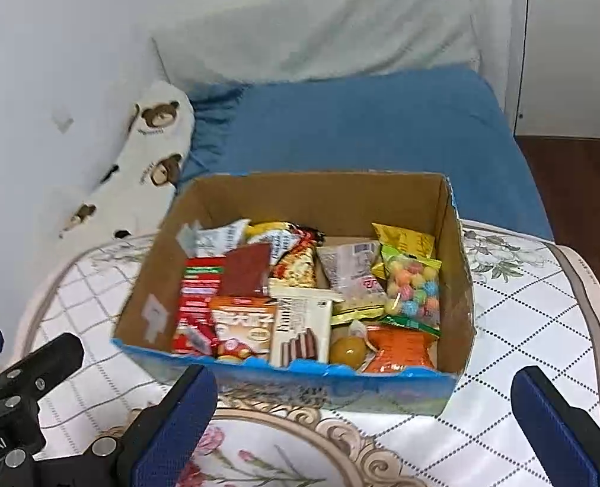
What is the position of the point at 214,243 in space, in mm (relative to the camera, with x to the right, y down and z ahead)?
(-112, -1, 474)

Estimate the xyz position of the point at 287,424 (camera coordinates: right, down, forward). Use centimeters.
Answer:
(-1.9, 19.0, 35.6)

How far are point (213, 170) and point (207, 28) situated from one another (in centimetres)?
78.4

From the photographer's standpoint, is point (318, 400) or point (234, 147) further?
point (234, 147)

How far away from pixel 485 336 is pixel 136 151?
54.79 inches

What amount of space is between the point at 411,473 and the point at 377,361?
4.88 inches

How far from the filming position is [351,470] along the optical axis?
31.4 centimetres

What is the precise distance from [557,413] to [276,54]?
68.58 inches

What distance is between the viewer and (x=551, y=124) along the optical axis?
161.3 centimetres

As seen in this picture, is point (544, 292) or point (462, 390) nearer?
point (462, 390)

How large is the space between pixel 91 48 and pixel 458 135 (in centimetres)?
148.0

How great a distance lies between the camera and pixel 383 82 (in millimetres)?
1424

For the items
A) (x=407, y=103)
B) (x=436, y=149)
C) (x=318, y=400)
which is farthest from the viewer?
(x=407, y=103)

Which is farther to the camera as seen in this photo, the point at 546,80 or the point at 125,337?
the point at 546,80

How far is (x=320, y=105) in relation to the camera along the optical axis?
4.604 feet

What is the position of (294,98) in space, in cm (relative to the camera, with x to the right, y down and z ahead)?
(-3.8, -61.7, 148.0)

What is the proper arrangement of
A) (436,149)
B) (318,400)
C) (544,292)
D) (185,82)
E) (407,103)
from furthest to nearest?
(185,82), (407,103), (436,149), (544,292), (318,400)

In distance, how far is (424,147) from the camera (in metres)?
1.102

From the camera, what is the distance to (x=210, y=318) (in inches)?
16.94

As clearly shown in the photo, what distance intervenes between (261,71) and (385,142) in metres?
0.810

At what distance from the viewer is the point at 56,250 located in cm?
104.9

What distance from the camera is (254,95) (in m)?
1.575

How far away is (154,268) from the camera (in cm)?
41.7
